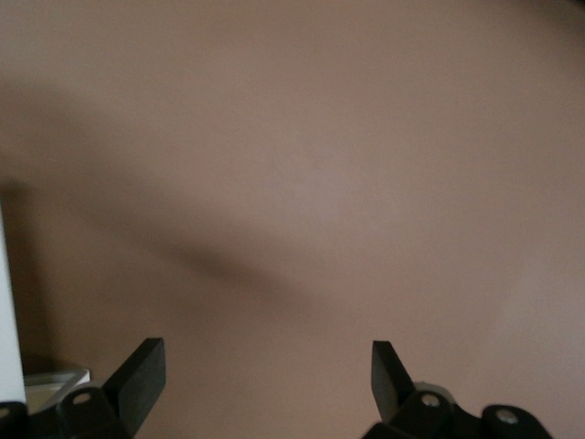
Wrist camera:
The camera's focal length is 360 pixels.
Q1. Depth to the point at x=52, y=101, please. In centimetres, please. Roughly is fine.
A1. 35

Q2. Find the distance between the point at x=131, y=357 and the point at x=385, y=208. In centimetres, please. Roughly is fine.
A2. 31

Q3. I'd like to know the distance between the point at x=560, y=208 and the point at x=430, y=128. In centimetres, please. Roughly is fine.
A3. 18

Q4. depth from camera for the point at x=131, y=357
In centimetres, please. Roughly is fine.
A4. 13

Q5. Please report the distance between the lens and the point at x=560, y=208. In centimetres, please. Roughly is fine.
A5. 41

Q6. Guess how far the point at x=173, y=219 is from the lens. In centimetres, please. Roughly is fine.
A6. 37

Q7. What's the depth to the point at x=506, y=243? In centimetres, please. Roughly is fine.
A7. 41

